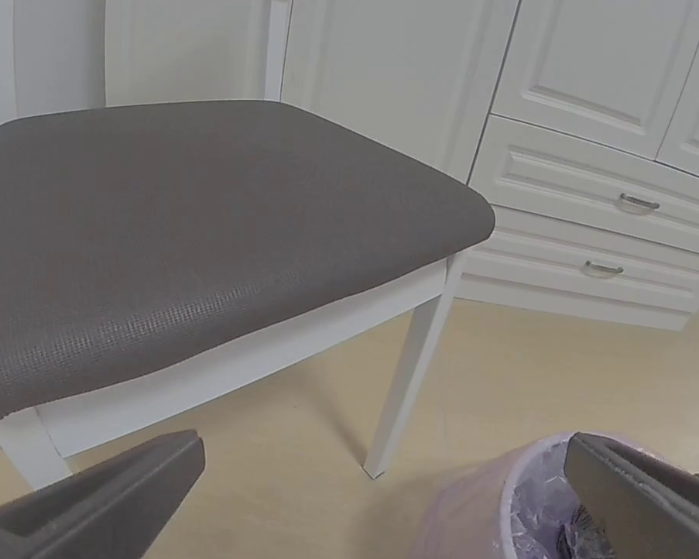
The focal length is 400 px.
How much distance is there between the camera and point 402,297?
31.8cm

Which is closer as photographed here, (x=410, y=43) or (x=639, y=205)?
(x=410, y=43)

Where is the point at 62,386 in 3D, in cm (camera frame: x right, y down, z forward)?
(-10.9, 4.2, 13.3)

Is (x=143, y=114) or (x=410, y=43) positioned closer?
(x=143, y=114)

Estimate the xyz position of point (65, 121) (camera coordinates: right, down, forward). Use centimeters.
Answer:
(-28.0, -14.6, 32.7)

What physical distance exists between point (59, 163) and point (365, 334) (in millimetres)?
649

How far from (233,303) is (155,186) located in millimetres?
122

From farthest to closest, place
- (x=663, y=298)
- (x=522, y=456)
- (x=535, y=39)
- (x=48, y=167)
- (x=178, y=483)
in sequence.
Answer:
1. (x=663, y=298)
2. (x=535, y=39)
3. (x=522, y=456)
4. (x=48, y=167)
5. (x=178, y=483)

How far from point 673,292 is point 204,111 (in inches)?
45.41

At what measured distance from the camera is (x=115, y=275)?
0.555 feet

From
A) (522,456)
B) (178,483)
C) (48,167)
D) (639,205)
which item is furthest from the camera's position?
(639,205)

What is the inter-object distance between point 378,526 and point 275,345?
0.401 metres

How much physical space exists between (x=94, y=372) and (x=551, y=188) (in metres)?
0.840

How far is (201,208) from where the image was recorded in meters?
0.231

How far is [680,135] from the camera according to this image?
0.657 m

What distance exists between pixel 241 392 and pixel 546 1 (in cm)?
86.6

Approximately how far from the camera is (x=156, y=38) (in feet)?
2.160

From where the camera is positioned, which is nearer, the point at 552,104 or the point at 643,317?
the point at 552,104

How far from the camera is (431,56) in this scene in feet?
2.127

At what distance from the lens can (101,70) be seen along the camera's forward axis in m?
0.925

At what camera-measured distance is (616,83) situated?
2.049 ft

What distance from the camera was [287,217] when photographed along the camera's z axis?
0.239 m

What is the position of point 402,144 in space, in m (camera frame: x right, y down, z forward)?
(0.102, -0.266, 0.757)
